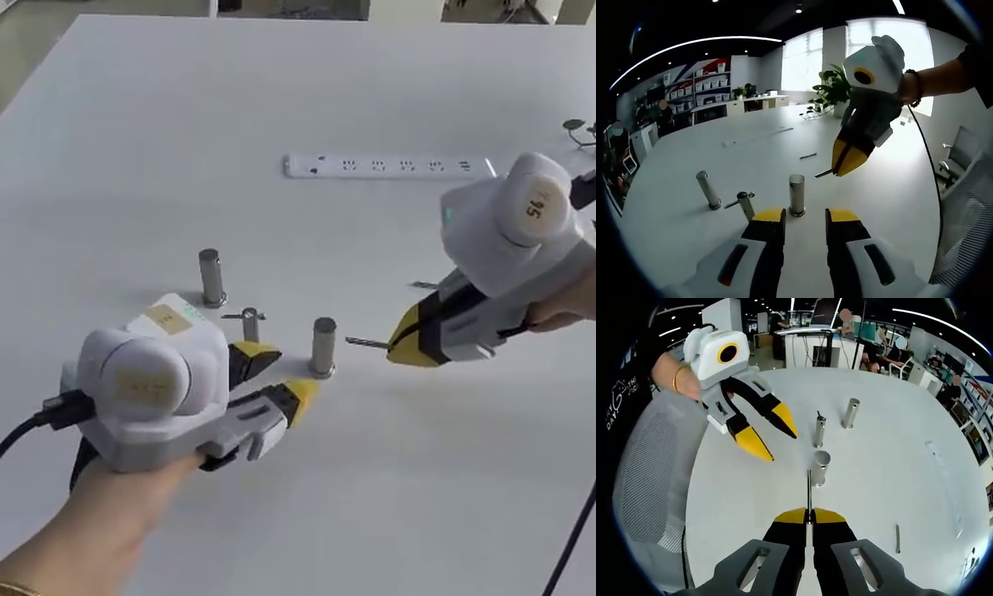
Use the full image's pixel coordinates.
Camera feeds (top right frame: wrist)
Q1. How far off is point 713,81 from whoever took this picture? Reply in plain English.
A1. From where the picture was taken, point 713,81 is about 344 centimeters away.

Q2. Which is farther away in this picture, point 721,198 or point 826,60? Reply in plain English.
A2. Between point 721,198 and point 826,60, the greater distance from the camera belongs to point 826,60.

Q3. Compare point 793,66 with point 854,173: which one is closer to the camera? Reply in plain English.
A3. For point 793,66 versus point 854,173, closer to the camera is point 854,173.

